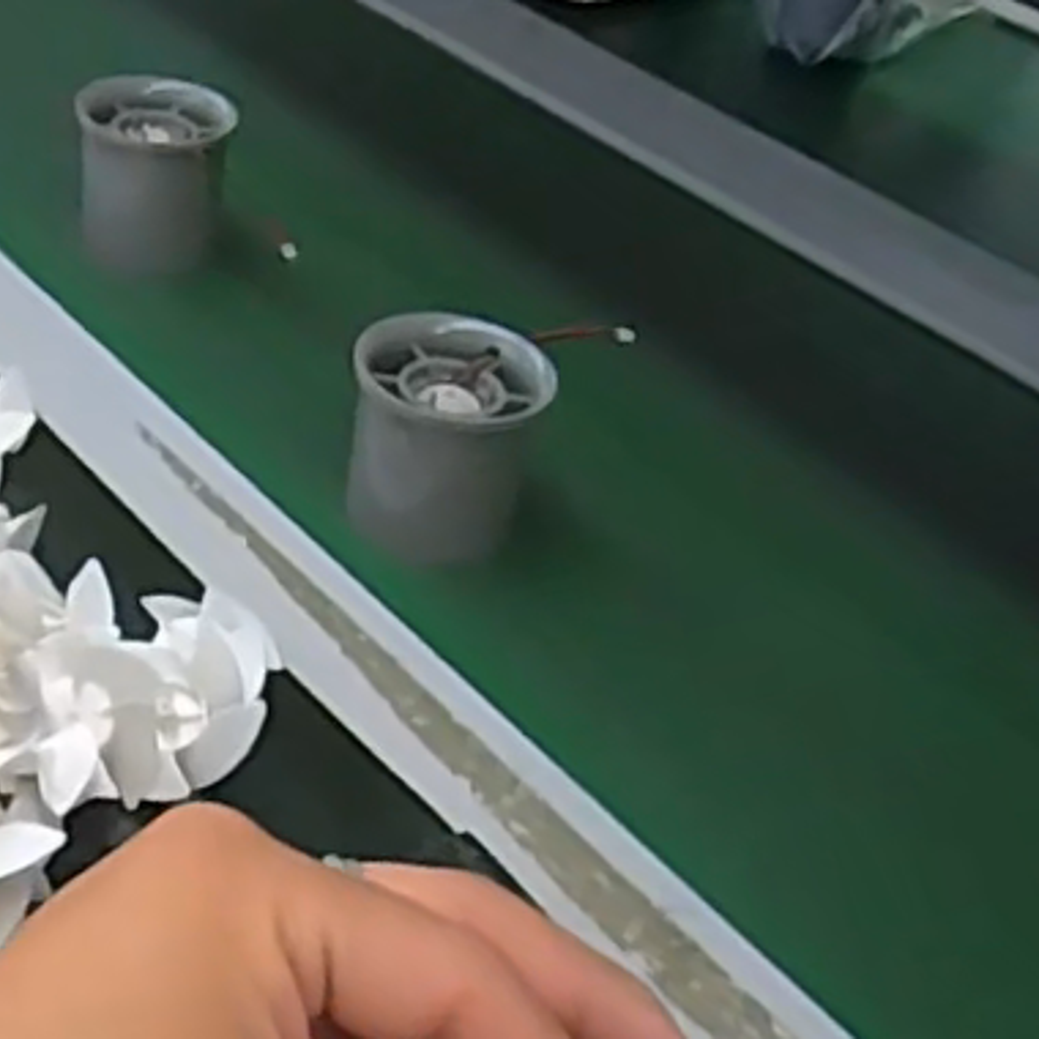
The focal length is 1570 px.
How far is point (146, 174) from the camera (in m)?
0.56
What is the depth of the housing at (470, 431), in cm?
45.8
